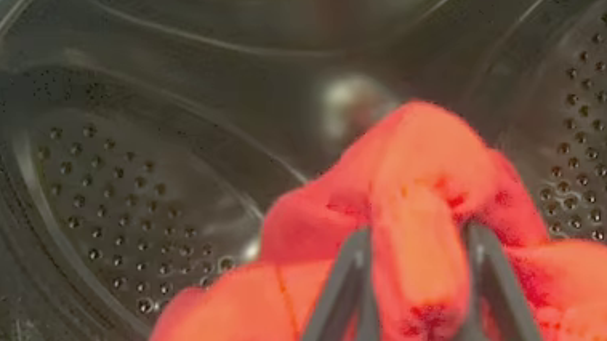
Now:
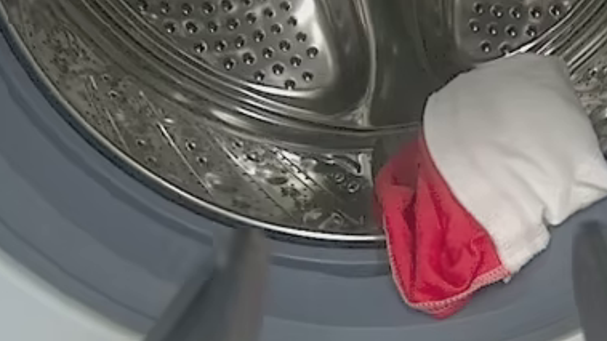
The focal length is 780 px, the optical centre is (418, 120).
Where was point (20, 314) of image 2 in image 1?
out of view
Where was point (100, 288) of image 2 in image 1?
out of view
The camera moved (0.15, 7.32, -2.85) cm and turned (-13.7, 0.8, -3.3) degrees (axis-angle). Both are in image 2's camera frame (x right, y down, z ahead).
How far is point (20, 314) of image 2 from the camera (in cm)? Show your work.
Match in image 1: out of view, so can't triangulate
Depth by eye ~ 28.0 cm
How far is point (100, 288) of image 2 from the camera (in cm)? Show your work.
Match in image 1: out of view, so can't triangulate
Depth by eye ~ 27.8 cm
